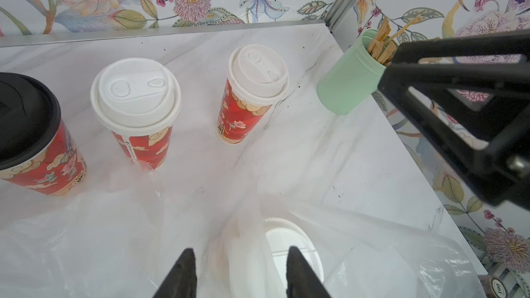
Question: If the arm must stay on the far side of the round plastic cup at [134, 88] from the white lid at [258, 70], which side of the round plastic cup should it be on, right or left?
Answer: Left.

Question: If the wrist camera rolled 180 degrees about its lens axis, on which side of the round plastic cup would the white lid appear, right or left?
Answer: Left.

